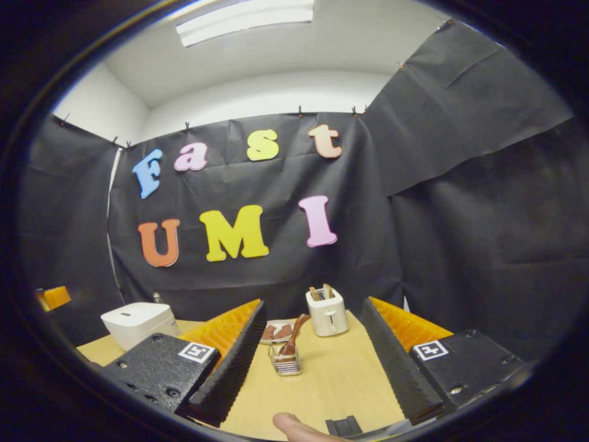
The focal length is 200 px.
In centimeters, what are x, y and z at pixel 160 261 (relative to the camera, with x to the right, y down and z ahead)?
(-63.4, 21.0, 74.9)

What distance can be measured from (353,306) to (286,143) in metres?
0.945

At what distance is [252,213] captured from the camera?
834mm

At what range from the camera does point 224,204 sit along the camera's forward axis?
0.829m

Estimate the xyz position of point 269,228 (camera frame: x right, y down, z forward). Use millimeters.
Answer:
(-109, 34, 834)

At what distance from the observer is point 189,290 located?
748 millimetres

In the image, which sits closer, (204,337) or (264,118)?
(204,337)

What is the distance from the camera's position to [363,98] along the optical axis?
1.045 meters

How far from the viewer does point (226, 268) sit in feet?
2.584

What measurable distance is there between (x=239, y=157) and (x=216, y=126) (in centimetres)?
27.6

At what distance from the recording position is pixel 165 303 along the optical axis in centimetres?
71.7

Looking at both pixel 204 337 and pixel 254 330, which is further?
pixel 254 330

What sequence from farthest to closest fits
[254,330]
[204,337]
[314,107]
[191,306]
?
1. [314,107]
2. [191,306]
3. [254,330]
4. [204,337]

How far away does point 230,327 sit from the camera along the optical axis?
10.2 centimetres

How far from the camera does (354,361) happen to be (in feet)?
1.033

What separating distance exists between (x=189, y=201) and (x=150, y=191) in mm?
237

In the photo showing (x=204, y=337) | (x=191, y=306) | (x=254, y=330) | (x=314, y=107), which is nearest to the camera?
(x=204, y=337)

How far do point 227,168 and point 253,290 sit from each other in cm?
62.5

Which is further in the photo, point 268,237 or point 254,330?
point 268,237

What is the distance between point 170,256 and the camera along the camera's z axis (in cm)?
76.8

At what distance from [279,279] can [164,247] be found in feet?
1.866

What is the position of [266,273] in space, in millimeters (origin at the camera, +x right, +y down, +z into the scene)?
(-119, 248, 792)

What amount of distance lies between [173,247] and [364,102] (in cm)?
148.3
